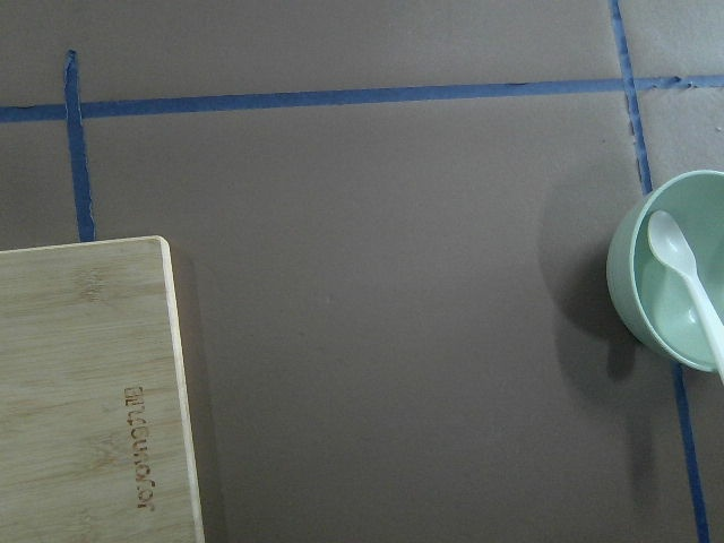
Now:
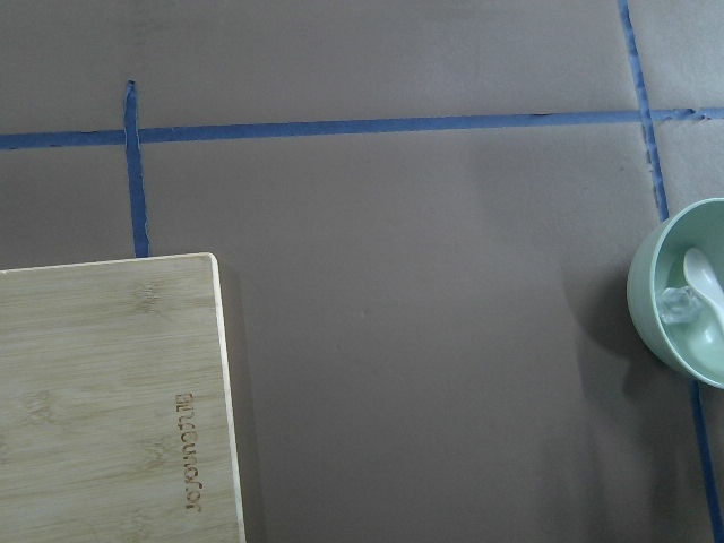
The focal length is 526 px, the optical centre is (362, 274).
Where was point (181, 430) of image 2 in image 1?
[131, 426]
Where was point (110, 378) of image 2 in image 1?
[52, 372]
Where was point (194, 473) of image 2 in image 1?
[145, 471]
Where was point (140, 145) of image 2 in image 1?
[83, 120]
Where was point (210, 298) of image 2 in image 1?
[161, 284]
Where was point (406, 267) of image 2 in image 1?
[374, 248]
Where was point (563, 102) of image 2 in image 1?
[542, 70]
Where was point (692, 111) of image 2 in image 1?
[678, 79]
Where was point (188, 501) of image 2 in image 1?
[140, 500]
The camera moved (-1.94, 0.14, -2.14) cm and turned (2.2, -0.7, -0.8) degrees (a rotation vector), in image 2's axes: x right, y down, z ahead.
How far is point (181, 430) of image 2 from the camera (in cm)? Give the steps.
In image 1: (131, 426)
Lens distortion: small
Corrected for the turn = (131, 426) rotated by (-2.2, 0.7, 0.8) degrees = (134, 444)
Shift in x = 134 - 181 = -47 px
Pixels from centre = 134 - 362 = -228 px
Depth = (focal length · move right - pixels from centre · move ahead) / shift = (526 · (-1.94) - (-228) · (-2.14)) / (-47) = (-1020.44 - 487.92) / (-47) = -1508.36 / (-47) = 32.1 cm
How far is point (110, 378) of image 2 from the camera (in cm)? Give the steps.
In image 1: (52, 372)
Lens distortion: small
Corrected for the turn = (52, 372) rotated by (-2.2, 0.7, 0.8) degrees = (57, 388)
Shift in x = 57 - 110 = -53 px
Pixels from centre = 57 - 362 = -305 px
Depth = (focal length · move right - pixels from centre · move ahead) / shift = (526 · (-1.94) - (-305) · (-2.14)) / (-53) = (-1020.44 - 652.7) / (-53) = -1673.14 / (-53) = 31.6 cm
